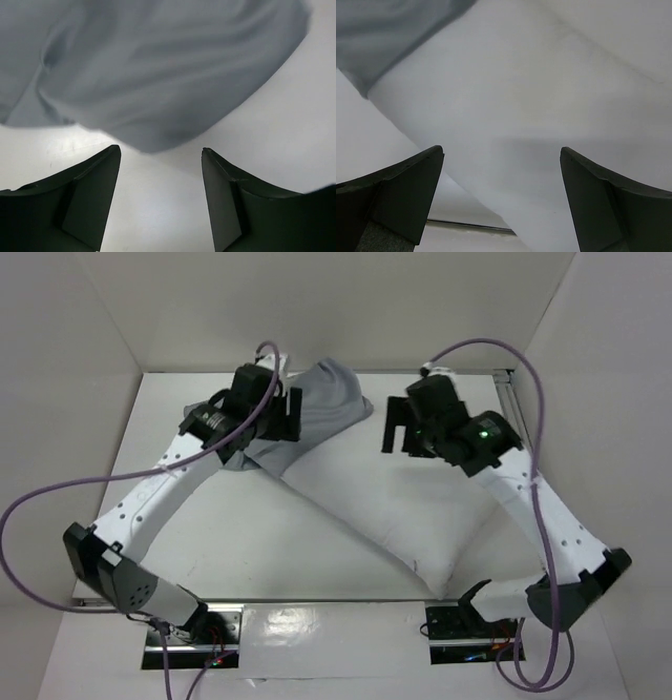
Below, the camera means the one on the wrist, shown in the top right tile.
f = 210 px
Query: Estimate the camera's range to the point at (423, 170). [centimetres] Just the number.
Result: 11.6
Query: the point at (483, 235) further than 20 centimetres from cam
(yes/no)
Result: yes
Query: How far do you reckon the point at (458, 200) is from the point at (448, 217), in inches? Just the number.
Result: 1.8
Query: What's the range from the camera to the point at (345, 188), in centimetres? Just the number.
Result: 7.3
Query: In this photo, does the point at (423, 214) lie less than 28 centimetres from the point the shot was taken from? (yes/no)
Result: yes
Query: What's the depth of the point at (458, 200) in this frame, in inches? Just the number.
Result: 17.8
